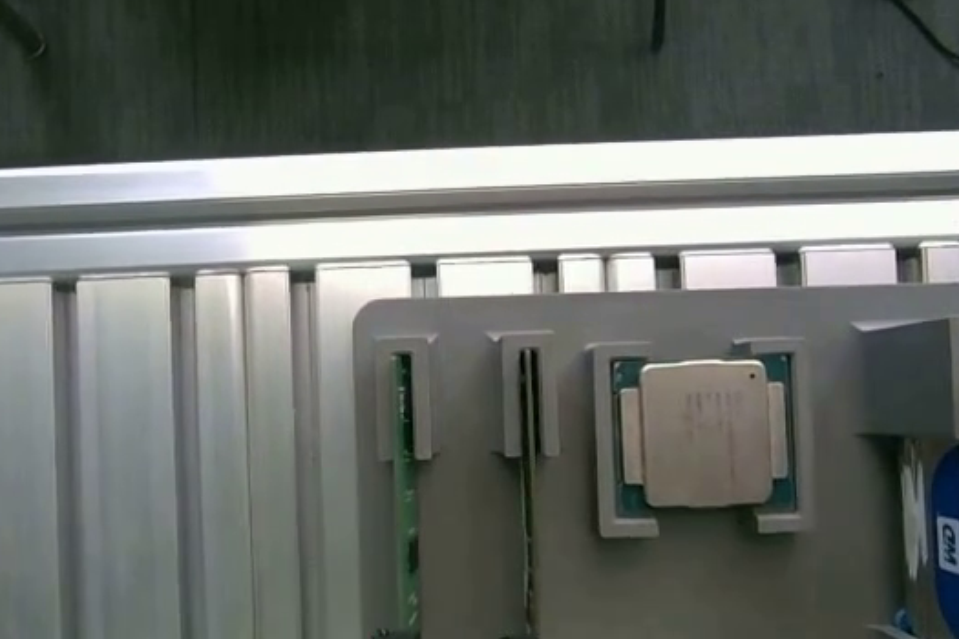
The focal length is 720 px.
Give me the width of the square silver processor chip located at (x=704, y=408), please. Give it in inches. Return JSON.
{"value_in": 1.5}
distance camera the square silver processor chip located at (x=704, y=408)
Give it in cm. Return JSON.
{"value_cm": 21.2}
